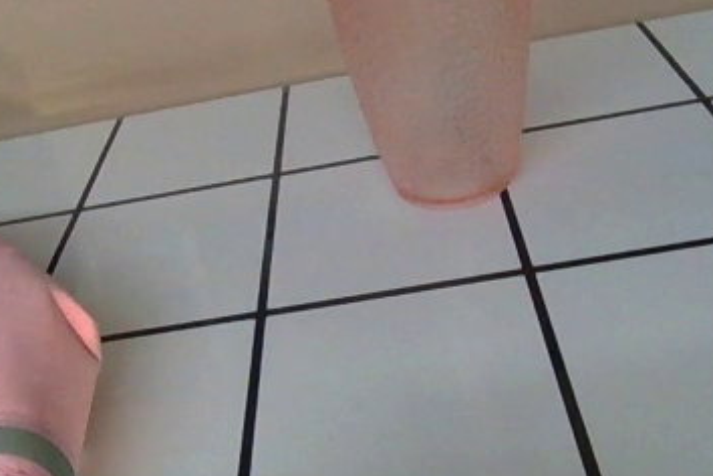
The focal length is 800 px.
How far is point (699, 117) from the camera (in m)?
0.351
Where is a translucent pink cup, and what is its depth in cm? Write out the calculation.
Position in the image: (432, 59)
Edges: (345, 61), (528, 61)
Apparent span = 528 - 345 = 183 px
True span ≈ 6.9 cm
Depth = focal length · true span / apparent span = 800 · 6.9 / 183 = 30.2 cm
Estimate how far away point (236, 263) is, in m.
0.328
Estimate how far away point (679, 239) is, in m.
0.289
